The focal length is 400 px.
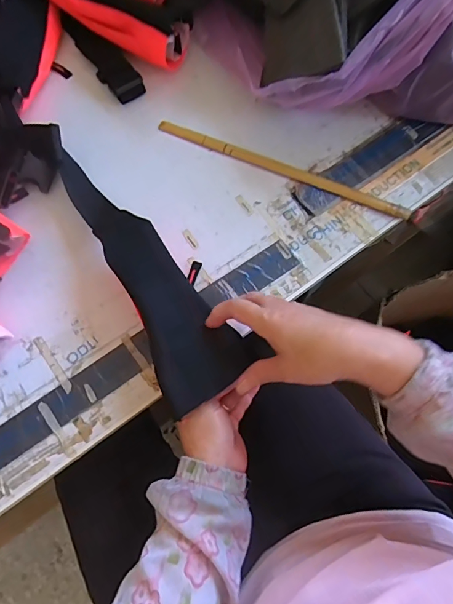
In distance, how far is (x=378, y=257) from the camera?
1136 millimetres

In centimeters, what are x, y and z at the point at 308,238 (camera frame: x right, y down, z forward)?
(10.1, -7.7, 49.5)

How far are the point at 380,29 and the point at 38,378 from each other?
526 mm

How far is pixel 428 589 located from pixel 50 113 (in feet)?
2.019

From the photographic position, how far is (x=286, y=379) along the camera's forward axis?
1.141 ft

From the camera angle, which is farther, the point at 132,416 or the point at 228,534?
the point at 132,416

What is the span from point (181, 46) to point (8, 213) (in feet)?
1.033

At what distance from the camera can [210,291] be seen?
0.475 meters

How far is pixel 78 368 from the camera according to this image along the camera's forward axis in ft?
1.451

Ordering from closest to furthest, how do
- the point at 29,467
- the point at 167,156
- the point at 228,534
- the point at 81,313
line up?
1. the point at 228,534
2. the point at 29,467
3. the point at 81,313
4. the point at 167,156

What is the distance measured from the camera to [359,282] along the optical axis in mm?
1209

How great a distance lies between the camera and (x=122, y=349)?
450 mm

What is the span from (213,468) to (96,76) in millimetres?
523

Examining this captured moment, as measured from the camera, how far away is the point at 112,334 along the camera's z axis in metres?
0.455

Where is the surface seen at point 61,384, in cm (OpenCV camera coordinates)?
(-17.7, 8.9, 43.5)

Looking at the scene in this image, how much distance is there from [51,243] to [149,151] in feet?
0.553

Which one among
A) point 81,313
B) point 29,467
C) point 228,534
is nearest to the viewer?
point 228,534

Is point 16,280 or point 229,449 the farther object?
point 16,280

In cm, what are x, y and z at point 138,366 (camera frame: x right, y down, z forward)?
(-9.6, 7.1, 44.3)

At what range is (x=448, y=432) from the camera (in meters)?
0.297

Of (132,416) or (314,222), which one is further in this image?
(314,222)

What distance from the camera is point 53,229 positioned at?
0.487 m

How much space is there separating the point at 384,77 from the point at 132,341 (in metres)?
0.415
